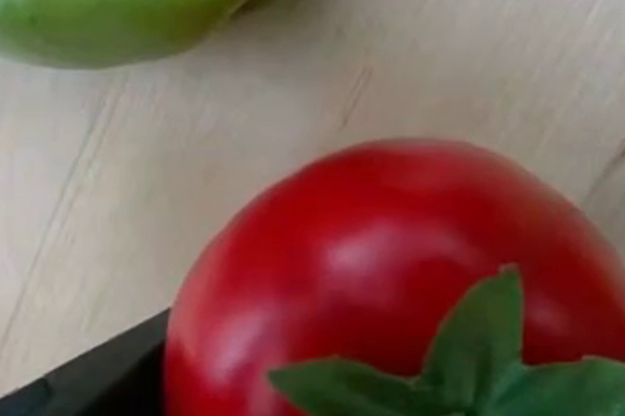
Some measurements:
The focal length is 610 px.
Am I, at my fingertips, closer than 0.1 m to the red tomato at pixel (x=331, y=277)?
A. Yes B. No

A

